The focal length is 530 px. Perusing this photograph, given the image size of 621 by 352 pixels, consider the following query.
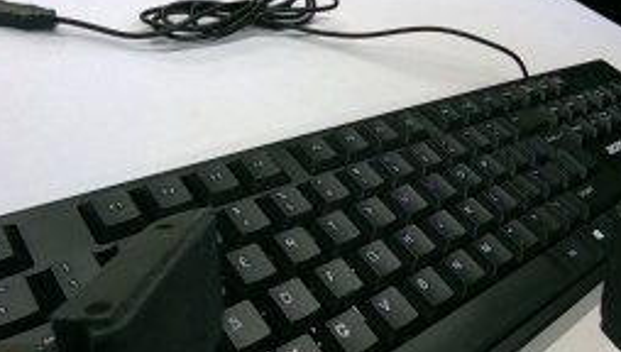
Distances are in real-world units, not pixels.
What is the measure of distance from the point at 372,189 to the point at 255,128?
81 mm

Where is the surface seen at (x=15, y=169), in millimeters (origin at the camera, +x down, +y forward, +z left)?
(-2, 222, 115)

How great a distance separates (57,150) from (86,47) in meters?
0.09

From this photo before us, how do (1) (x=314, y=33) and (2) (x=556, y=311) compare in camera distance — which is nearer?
(2) (x=556, y=311)

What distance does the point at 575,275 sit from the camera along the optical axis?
0.21 metres

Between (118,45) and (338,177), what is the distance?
16.0 cm

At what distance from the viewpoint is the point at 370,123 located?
256 mm

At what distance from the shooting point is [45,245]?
0.17 m

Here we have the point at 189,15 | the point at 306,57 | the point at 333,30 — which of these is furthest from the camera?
the point at 333,30

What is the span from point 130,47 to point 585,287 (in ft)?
0.86

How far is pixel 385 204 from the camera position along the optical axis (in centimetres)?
22.0

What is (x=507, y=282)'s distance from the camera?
0.650ft

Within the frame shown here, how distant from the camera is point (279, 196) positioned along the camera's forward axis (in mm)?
206

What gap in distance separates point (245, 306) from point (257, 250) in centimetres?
2.3

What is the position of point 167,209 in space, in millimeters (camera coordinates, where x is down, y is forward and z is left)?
(12, 192, 49)

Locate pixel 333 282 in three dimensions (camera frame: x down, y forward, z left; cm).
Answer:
(3.6, 18.1, -0.8)

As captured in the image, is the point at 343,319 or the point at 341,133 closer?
the point at 343,319

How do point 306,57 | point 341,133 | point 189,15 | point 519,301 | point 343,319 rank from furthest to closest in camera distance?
point 306,57
point 189,15
point 341,133
point 519,301
point 343,319

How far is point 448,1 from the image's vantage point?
471 millimetres

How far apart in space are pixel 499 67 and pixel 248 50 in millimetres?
189

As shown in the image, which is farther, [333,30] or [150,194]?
[333,30]

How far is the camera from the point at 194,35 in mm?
323

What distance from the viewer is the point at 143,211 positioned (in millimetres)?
193
